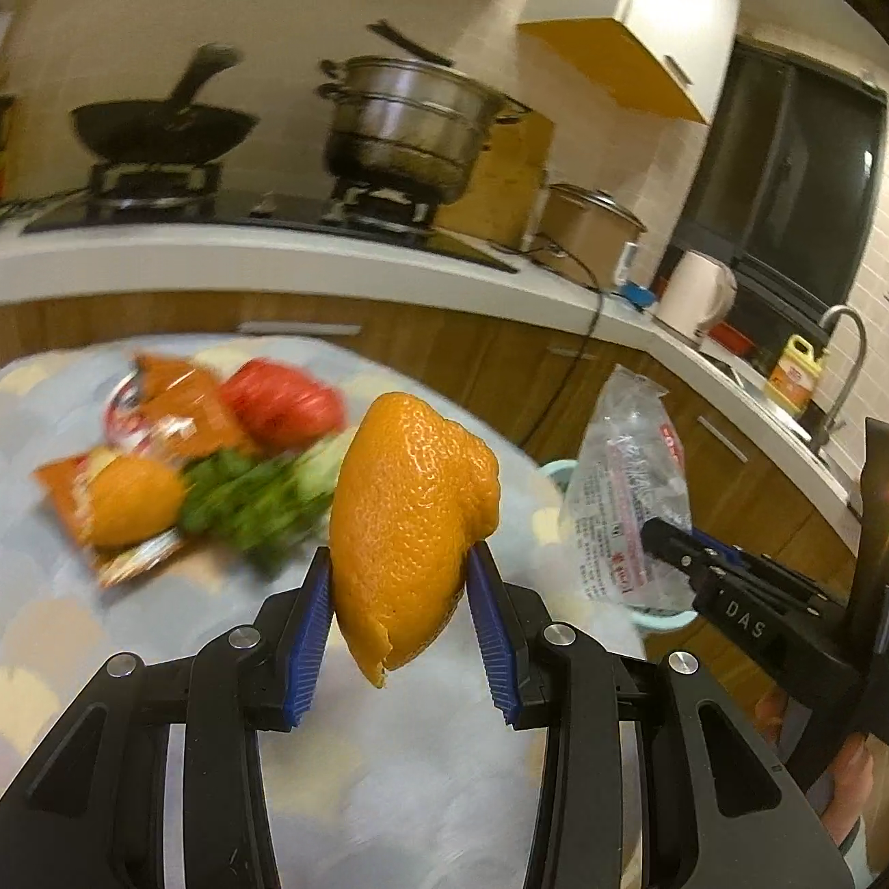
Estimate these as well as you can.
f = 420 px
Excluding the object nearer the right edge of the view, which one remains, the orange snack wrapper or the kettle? the orange snack wrapper
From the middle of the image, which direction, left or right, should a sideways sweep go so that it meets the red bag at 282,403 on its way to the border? left
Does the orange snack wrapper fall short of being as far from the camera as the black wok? yes
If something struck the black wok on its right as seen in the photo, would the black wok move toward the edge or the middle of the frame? the edge
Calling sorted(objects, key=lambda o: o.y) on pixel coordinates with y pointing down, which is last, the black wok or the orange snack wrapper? the orange snack wrapper
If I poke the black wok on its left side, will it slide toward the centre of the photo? yes
